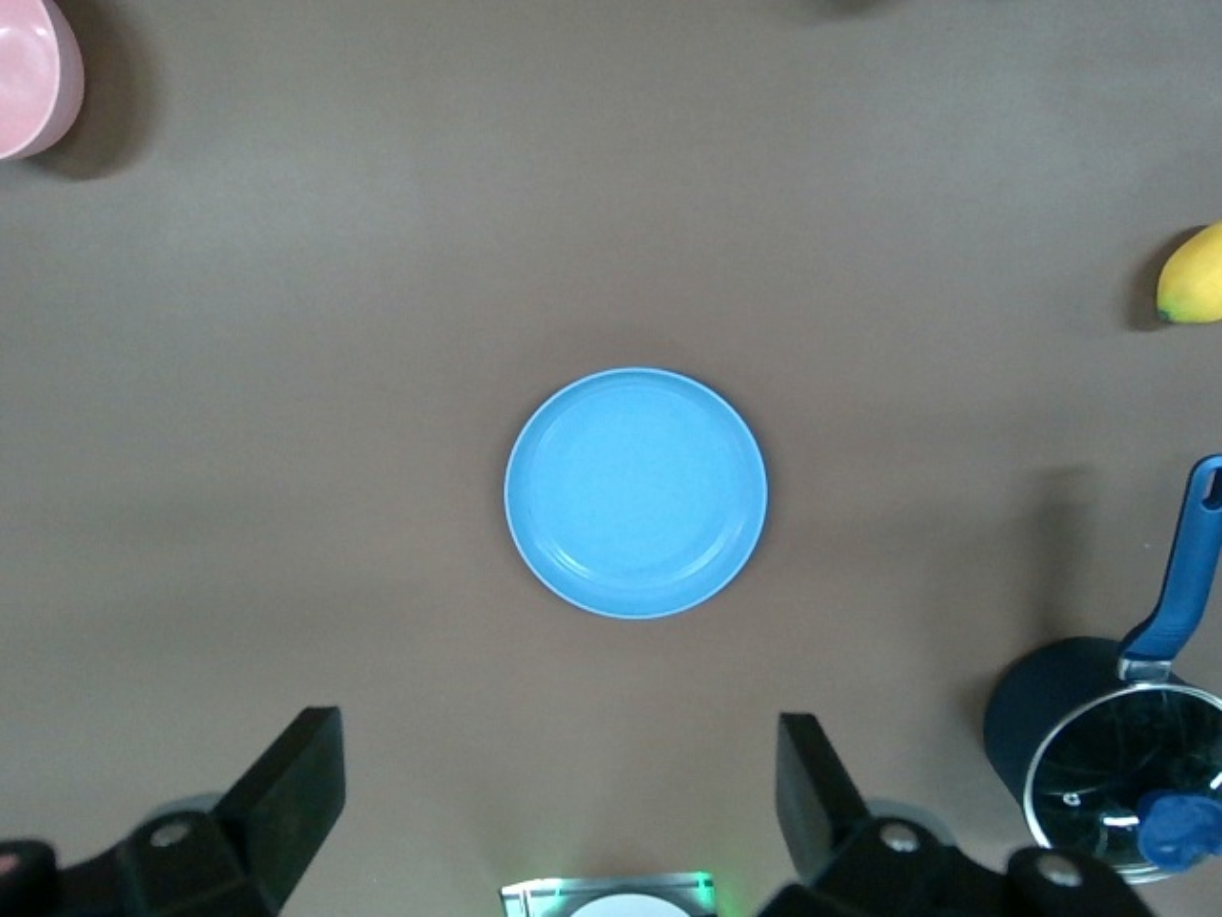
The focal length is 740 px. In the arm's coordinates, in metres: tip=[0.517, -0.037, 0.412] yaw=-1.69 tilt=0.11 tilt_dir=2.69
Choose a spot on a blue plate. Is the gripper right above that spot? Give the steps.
Blue plate: pixel (638, 493)
Spot straight below the gripper: (615, 422)
Gap right in the picture ≈ 0.017 m
Gap up in the picture ≈ -0.056 m
Picture right, in the arm's axes = (cos(yaw), sin(yaw)) = (cos(-1.69), sin(-1.69)) = (-0.119, -0.993)
Picture up, in the arm's axes = (-sin(yaw), cos(yaw)) = (0.993, -0.119)
Move = gap right × picture right + gap up × picture up = 0.017 × (-0.119, -0.993) + (-0.056) × (0.993, -0.119) = (-0.058, -0.010) m
Target = tip + move = (0.517, -0.037) + (-0.058, -0.010) = (0.459, -0.047) m
Length of the move = √((-0.058)² + (-0.010)²) = 0.059 m
Lined up (within 0.02 m)? 0.059 ≥ 0.02, so no
